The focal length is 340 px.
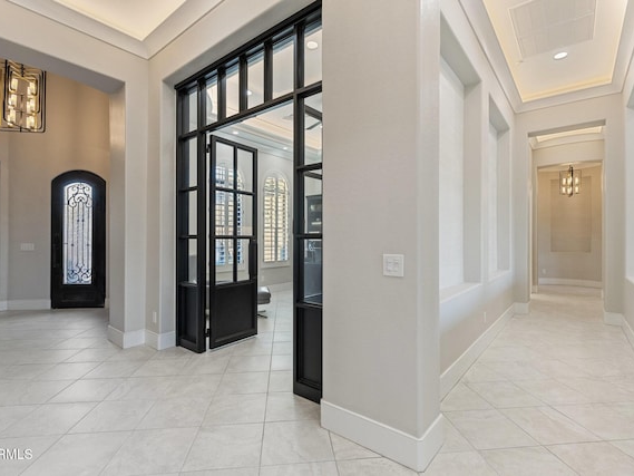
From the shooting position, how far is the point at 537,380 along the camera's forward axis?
298 cm

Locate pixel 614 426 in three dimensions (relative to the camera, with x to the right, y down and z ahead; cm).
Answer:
(196, 124, 227)

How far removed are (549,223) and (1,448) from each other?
438 inches

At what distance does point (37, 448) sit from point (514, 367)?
12.4 feet

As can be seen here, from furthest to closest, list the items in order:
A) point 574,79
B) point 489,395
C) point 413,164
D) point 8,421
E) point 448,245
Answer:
point 574,79, point 448,245, point 489,395, point 8,421, point 413,164

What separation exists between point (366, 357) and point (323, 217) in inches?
35.5

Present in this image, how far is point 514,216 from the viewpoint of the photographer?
562 centimetres

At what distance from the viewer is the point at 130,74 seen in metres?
3.76

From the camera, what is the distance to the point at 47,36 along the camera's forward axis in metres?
3.13

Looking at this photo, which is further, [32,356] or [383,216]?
[32,356]

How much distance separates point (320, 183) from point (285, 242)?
5.76m

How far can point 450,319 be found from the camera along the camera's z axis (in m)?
2.80

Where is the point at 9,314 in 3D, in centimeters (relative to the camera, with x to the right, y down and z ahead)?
(-484, 121, 514)

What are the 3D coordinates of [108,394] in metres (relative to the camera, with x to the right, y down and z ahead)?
(-1.64, 1.23, 2.60)

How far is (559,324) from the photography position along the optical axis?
4922 millimetres

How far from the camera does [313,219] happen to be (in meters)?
2.56

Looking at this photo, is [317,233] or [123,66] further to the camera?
[123,66]

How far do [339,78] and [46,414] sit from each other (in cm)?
302

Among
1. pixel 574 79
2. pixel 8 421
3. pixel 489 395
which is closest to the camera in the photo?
pixel 8 421

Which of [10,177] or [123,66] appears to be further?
[10,177]

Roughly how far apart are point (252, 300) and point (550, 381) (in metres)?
3.10

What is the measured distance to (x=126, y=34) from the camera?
3.67 m

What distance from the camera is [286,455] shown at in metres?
1.90
